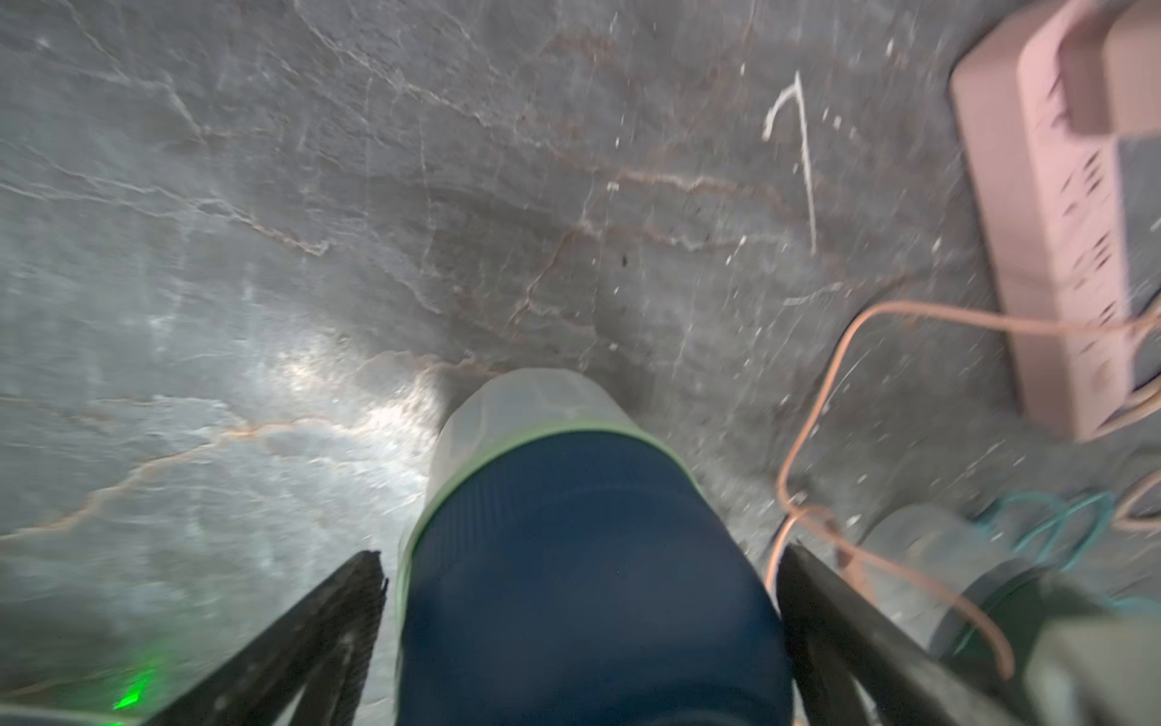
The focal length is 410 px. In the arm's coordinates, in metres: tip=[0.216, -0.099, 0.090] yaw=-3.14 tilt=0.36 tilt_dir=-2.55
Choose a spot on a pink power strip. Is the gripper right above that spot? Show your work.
Pink power strip: at (1046, 175)
Spot straight below the gripper: (521, 422)
Gap right in the picture ≈ 0.228 m
Gap up in the picture ≈ 0.094 m
Picture right, in the arm's axes = (cos(yaw), sin(yaw)) = (cos(-3.14), sin(-3.14)) = (-1.000, -0.002)
Picture up, in the arm's axes = (-sin(yaw), cos(yaw)) = (0.002, -1.000)
Move = gap right × picture right + gap up × picture up = 0.228 × (-1.000, -0.002) + 0.094 × (0.002, -1.000) = (-0.228, -0.094) m
Target = tip + move = (0.216, -0.099) + (-0.228, -0.094) = (-0.012, -0.193) m
Length of the move = √((-0.228)² + (-0.094)²) = 0.247 m
Lined up (within 0.02 m)? 0.247 ≥ 0.02, so no
